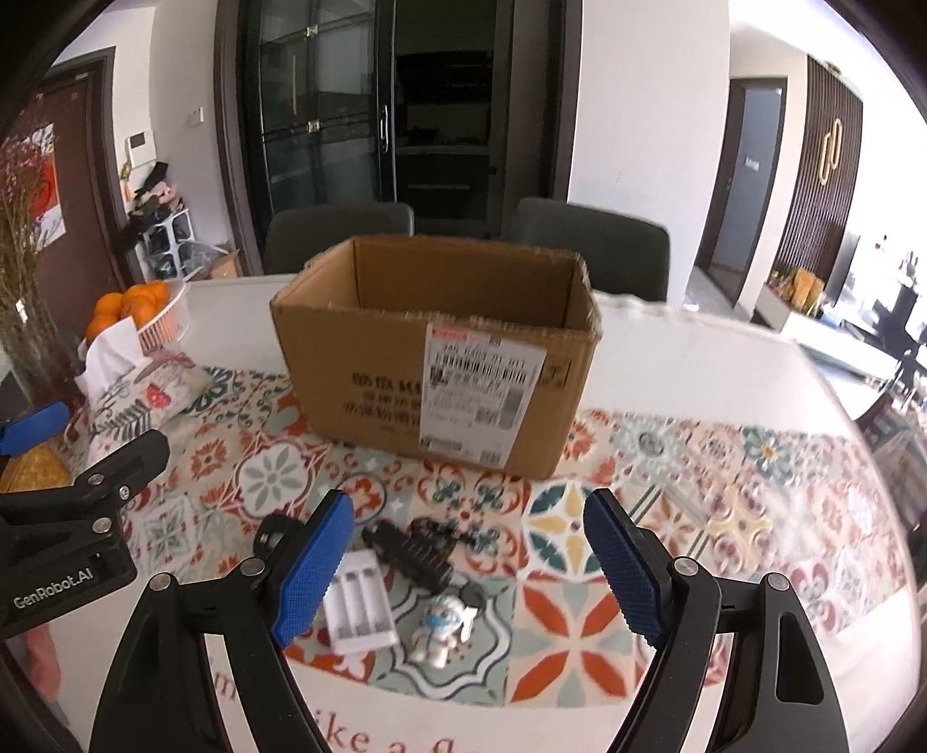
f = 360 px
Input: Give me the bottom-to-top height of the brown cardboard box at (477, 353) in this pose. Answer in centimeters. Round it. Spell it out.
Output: fifteen centimetres
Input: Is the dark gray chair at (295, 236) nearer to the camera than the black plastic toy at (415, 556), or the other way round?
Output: the black plastic toy
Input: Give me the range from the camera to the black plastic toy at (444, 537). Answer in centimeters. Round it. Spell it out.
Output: twenty-five centimetres
